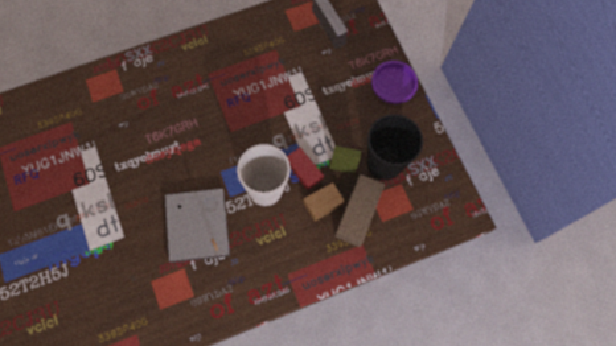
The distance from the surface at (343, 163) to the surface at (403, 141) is 10.0cm.
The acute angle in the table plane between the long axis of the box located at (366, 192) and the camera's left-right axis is 68°.
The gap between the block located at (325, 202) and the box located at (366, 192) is 0.7cm.
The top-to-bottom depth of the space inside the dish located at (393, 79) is 1.3cm.
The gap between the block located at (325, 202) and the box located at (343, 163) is 2.9cm.
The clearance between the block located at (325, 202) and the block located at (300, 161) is 1.4cm.
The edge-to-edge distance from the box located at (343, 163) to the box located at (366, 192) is 1.2cm.
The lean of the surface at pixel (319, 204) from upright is 89°.
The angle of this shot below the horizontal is 72°.
